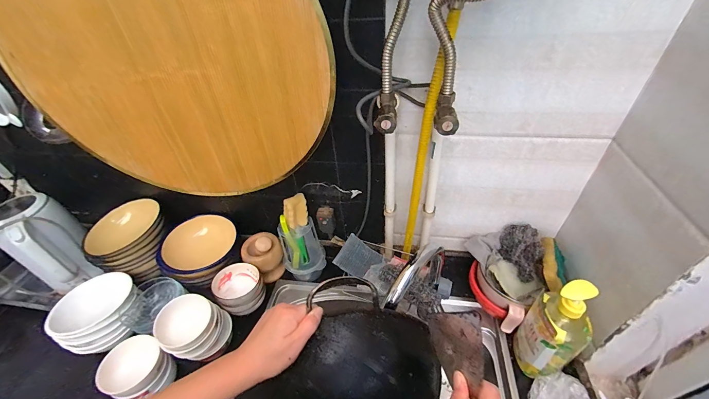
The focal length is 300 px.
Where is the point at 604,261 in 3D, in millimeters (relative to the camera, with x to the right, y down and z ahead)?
(456, 113, 543)

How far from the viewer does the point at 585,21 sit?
43.1 centimetres

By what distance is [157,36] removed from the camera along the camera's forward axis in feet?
1.38

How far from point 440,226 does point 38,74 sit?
0.79 metres

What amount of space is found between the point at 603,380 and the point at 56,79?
1102mm

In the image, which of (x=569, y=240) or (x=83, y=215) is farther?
(x=83, y=215)

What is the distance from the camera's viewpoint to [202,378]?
32.4 cm

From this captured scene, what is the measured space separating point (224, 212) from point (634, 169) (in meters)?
0.92

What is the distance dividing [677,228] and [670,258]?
43 millimetres

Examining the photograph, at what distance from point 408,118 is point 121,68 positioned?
0.47 m

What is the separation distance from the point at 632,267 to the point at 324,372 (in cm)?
52.0

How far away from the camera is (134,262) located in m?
0.76

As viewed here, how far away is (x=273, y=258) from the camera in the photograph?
31.00 inches

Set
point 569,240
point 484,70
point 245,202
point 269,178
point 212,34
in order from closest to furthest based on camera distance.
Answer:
point 212,34, point 484,70, point 269,178, point 569,240, point 245,202

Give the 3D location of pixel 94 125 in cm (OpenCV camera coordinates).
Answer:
(-43.8, -12.6, 50.2)

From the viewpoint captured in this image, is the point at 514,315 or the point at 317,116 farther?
the point at 514,315

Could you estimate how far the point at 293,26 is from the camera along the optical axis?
41.7 centimetres

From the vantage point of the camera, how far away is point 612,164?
1.780ft

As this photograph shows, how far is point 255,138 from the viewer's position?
53.6 cm

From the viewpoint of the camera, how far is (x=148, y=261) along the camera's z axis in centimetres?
77.5

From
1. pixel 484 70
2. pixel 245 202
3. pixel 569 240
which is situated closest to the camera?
pixel 484 70

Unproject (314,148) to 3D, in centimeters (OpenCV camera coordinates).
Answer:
(-7.3, -9.3, 54.5)

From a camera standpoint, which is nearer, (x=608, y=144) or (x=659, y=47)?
(x=659, y=47)
